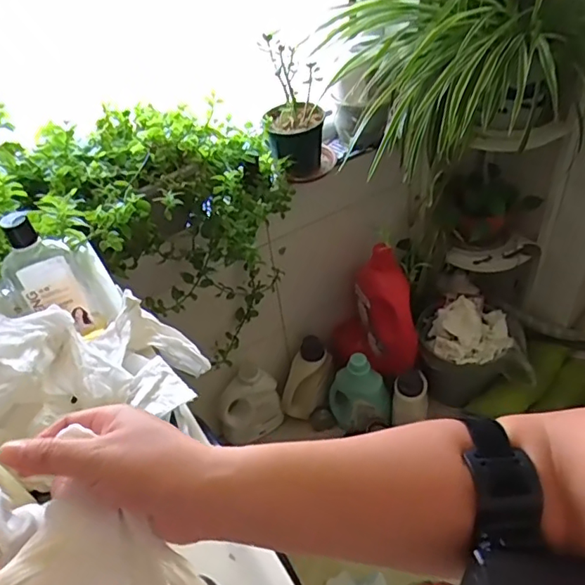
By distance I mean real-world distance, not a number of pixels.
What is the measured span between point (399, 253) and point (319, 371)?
457 mm

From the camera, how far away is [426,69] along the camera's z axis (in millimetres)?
1086

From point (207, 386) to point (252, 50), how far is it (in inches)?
34.80

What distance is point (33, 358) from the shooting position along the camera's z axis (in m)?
0.464

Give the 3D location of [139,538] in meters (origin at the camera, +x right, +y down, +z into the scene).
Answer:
(-0.088, 0.142, 0.304)

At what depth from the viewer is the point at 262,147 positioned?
1173 mm

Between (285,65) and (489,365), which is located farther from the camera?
(489,365)

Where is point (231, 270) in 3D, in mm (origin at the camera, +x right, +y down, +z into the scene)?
(-149, -54, 1289)

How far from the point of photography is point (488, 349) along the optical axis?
1.510 meters

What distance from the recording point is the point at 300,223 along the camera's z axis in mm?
1326

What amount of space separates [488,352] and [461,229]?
14.16 inches

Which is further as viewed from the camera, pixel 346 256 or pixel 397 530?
pixel 346 256

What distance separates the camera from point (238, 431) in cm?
157.4

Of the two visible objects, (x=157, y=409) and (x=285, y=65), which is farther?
(x=285, y=65)

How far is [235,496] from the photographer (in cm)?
28.1

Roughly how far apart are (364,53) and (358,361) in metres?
0.769

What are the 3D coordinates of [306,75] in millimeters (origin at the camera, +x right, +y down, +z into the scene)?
(31, -487, 1185)

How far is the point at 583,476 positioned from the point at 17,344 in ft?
1.463

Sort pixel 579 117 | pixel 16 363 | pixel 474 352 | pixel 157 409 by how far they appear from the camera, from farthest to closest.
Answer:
pixel 474 352, pixel 579 117, pixel 157 409, pixel 16 363

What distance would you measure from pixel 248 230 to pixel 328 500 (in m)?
0.840

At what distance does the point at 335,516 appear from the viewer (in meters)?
0.286

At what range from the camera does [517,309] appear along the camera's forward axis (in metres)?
1.833

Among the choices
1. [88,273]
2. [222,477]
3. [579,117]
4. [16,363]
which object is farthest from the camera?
[579,117]
